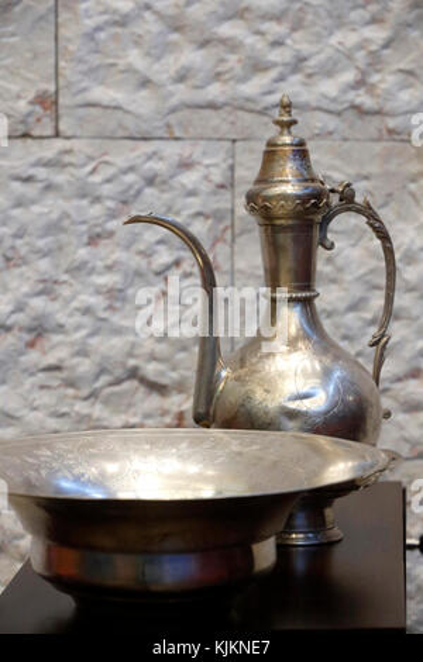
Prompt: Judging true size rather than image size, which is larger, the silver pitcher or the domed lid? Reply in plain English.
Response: The silver pitcher is bigger in reality.

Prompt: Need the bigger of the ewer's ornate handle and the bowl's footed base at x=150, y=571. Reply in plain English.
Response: That would be the ewer's ornate handle.

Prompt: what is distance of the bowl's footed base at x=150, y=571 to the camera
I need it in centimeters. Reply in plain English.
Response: 104 centimeters from the camera.

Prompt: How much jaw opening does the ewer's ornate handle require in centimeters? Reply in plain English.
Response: I'd put it at 5 centimeters.

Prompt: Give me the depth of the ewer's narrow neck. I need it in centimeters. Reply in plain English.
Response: About 133 centimeters.

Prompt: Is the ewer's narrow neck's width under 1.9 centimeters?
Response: No

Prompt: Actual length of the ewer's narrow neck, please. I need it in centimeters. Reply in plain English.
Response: Probably 6 centimeters.

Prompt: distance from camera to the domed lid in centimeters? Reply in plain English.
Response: Roughly 133 centimeters.

